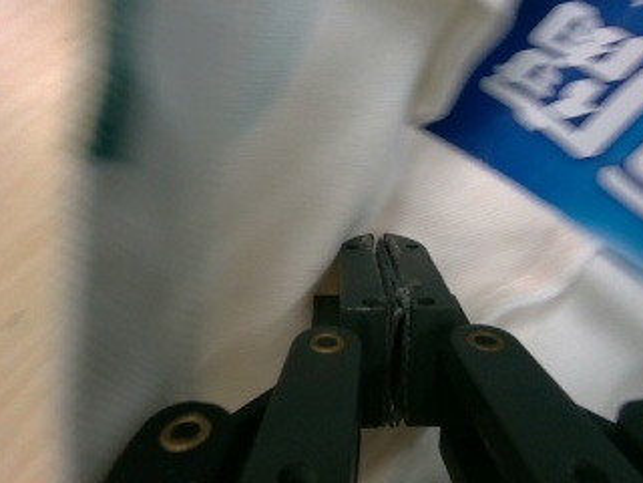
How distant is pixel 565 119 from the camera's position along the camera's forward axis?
0.380 feet

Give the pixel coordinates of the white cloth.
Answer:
[250, 151]

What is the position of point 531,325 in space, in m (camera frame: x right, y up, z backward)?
(0.050, -0.020, -0.101)

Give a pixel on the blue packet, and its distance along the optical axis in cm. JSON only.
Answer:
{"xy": [641, 151], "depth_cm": 10.8}

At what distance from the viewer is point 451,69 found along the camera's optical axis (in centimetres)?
13.4

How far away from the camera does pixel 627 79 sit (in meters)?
0.11

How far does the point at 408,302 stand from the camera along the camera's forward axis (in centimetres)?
7.8

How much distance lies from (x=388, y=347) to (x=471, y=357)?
1.8 centimetres

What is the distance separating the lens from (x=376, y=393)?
78 mm

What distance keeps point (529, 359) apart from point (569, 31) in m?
0.11

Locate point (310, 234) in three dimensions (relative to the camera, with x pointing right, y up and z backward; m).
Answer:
(-0.003, 0.002, -0.108)

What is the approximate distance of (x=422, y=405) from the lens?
7.6cm

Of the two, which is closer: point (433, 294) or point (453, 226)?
point (433, 294)

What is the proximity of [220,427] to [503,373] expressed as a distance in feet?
0.13

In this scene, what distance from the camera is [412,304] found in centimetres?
7.5

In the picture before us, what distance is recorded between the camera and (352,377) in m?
0.06

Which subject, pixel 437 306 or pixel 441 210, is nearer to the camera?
pixel 437 306

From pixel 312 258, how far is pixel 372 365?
0.120ft

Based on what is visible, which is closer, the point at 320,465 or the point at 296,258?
the point at 320,465
